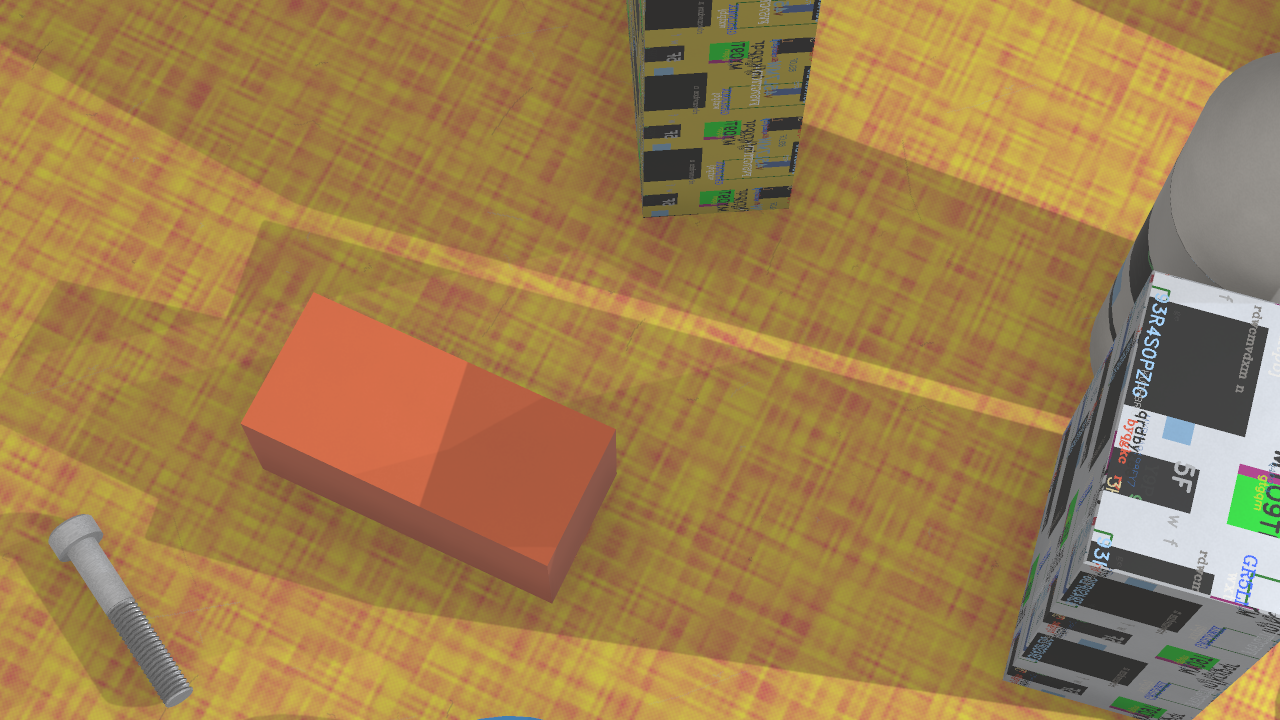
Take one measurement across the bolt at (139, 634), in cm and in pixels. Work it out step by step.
True size ≈ 8.1 cm
Edges: (64, 521), (183, 700)
Size in pixels = sqrt((183 - 64)^2 + (700 - 521)^2) = 215 px
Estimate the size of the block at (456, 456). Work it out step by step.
True size ≈ 13.0 cm
Edges: (270, 370), (592, 520)
Size in pixels = sqrt((592 - 270)^2 + (520 - 370)^2) = 355 px
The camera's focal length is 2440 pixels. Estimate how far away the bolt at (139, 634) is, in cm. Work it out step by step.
Depth = focal length * true size / size in pixels = 2440 * 8.1 / 215 = 91.9 cm
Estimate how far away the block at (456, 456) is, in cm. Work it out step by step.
Depth = focal length * true size / size in pixels = 2440 * 13.0 / 355 = 89.4 cm
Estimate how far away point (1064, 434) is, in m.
0.926
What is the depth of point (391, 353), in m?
0.884
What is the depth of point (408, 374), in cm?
88.2
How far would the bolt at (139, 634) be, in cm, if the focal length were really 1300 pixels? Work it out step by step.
Depth = focal length * true size / size in pixels = 1300 * 8.1 / 215 = 49.0 cm
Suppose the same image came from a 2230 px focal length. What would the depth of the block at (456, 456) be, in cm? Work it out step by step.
Depth = focal length * true size / size in pixels = 2230 * 13.0 / 355 = 81.7 cm
